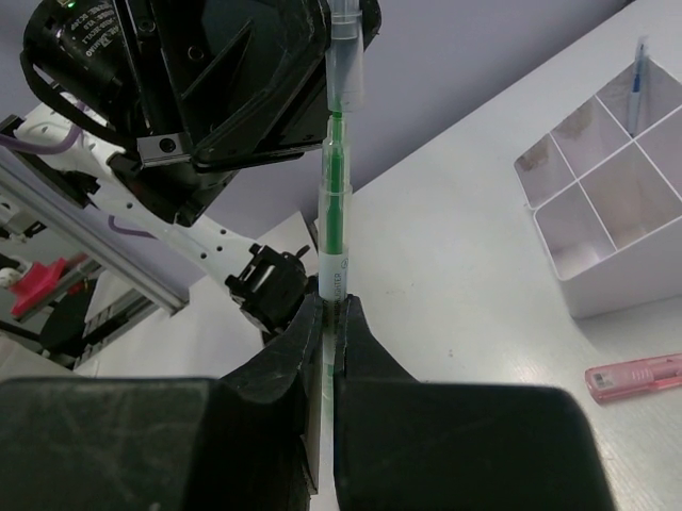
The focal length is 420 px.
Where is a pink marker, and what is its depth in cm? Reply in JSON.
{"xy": [634, 377], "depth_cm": 34.4}
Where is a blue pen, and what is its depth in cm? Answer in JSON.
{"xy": [638, 66], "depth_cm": 40.1}
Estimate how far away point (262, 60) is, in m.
0.12
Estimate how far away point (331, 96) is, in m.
0.11
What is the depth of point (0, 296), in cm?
138.7
